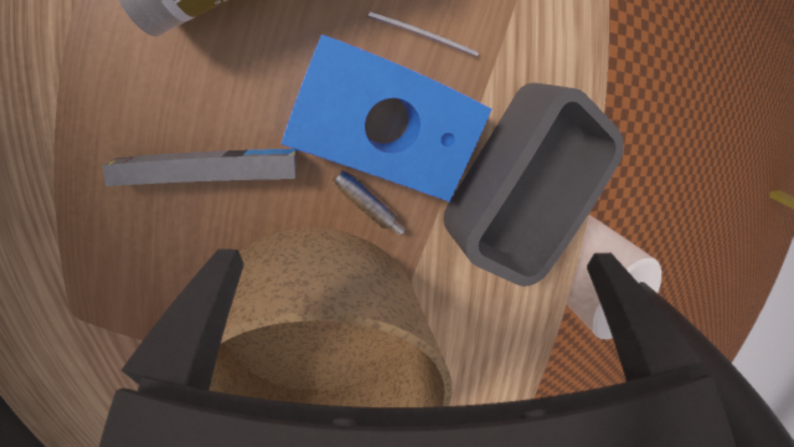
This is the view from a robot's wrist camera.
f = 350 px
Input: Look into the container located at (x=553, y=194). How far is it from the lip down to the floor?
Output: about 3 centimeters
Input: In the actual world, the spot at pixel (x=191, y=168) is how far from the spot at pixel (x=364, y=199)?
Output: about 9 centimeters
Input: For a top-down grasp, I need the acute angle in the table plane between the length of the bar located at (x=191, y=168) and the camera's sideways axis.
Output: about 4 degrees
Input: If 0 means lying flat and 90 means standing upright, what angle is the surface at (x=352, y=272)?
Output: about 90 degrees
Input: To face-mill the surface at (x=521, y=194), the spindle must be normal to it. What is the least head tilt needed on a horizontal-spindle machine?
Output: about 90 degrees
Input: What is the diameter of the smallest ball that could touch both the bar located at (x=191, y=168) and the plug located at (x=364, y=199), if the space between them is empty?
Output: about 2 centimeters
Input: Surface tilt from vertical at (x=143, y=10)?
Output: about 42 degrees
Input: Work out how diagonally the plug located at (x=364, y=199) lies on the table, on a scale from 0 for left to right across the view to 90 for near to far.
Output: about 46 degrees
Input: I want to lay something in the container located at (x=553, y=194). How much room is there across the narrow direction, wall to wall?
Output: about 5 centimeters
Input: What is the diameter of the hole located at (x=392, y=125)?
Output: about 3 centimeters
